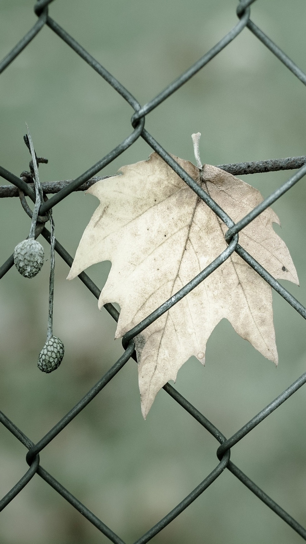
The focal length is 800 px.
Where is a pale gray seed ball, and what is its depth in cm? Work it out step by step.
Position in the image: (29, 257)
Opposite edges: (28, 277), (30, 239)
Span in pixels = sqrt((30 - 28)^2 + (277 - 239)^2) = 38 px
Real span ≈ 1.3 cm
Distance from the camera = focal length * real span / span in pixels = 800 * 1.3 / 38 = 27.4 cm
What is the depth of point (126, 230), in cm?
29.9
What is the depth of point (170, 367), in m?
0.30
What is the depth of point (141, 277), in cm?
30.2
